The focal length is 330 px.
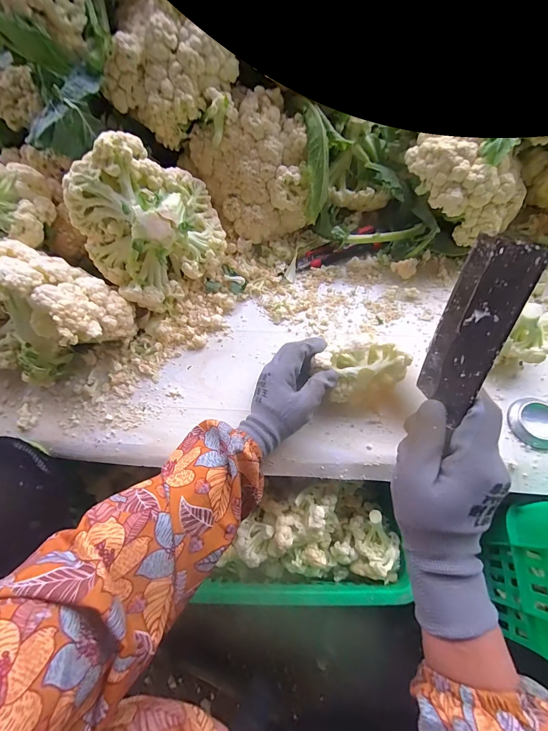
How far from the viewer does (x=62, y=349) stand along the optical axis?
48.0 centimetres

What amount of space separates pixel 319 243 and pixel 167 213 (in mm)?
256

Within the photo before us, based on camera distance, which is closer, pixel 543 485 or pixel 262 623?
pixel 543 485

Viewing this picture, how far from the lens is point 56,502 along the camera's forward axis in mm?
423

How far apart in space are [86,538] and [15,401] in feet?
1.085

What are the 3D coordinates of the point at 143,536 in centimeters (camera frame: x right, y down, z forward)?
(-11.5, 15.1, 29.0)

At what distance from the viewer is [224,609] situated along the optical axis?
0.643m

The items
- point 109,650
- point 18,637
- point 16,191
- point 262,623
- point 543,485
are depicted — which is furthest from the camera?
point 262,623

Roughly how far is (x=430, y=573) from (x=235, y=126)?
0.572 m

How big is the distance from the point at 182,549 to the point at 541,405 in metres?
0.453

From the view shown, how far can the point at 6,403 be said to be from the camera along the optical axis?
1.604ft

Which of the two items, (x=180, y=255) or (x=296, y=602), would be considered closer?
(x=296, y=602)

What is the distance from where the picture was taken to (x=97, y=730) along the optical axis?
236 mm

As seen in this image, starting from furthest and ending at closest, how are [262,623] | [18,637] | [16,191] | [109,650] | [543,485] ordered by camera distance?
[262,623]
[16,191]
[543,485]
[109,650]
[18,637]

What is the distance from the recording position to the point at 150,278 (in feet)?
1.570

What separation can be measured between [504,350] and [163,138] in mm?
564

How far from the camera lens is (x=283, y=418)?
0.382m

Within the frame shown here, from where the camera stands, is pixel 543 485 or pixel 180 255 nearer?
pixel 543 485

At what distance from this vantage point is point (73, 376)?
492 millimetres

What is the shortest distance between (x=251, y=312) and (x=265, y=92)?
0.305m

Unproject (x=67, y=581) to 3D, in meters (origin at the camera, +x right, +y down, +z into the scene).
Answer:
(-0.148, 0.155, 0.235)

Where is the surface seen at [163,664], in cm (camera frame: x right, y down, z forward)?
(-20.4, 55.3, 60.8)

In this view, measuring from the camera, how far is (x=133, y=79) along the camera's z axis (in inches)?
17.80
